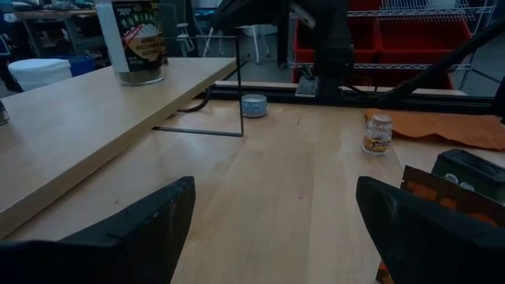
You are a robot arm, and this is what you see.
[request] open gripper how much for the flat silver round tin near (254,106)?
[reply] I'd estimate 0.054 m.
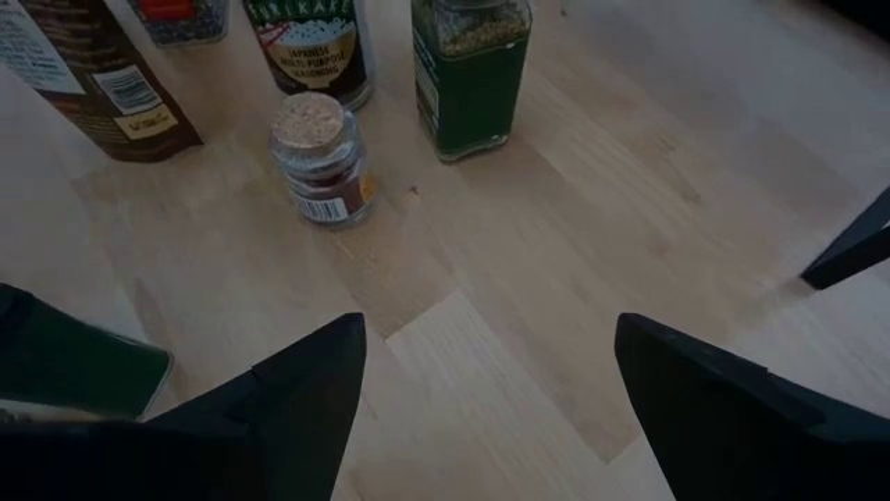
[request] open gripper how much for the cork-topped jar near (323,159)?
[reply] I'd estimate 0.037 m.
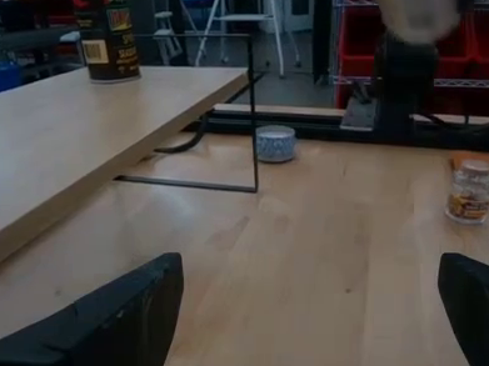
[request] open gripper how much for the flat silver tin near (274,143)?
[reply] I'd estimate 0.056 m.
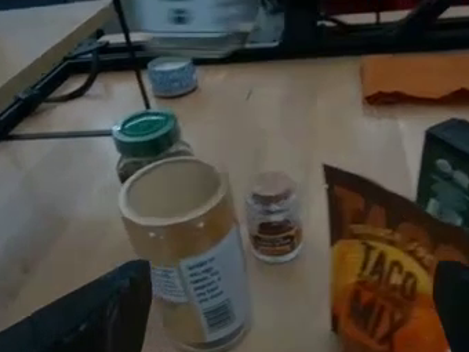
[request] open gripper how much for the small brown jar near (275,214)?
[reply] I'd estimate 0.038 m.
